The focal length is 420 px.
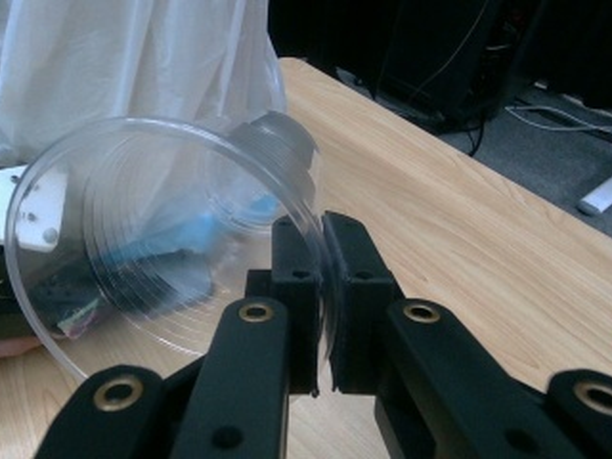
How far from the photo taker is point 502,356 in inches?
12.51

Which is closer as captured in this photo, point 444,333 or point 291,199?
point 444,333

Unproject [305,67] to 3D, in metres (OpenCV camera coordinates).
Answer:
(-0.003, -0.246, 0.634)

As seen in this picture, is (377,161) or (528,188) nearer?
(377,161)

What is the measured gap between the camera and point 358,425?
27.0 cm

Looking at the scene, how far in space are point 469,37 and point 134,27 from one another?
1.468 meters

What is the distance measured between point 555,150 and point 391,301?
6.234 ft

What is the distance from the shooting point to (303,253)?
0.300ft

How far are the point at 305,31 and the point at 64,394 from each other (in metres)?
1.549

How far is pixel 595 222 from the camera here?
4.598 ft

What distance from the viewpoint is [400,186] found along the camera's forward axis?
451 millimetres

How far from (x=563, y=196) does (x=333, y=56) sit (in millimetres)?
952

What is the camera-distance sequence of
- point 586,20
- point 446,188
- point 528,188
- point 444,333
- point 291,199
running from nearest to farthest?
point 444,333
point 291,199
point 446,188
point 528,188
point 586,20

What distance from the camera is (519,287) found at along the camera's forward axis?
0.367 metres

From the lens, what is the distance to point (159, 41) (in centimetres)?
19.2

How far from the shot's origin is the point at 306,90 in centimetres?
58.5

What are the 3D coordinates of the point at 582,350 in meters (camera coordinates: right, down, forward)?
(0.207, 0.092, 0.329)
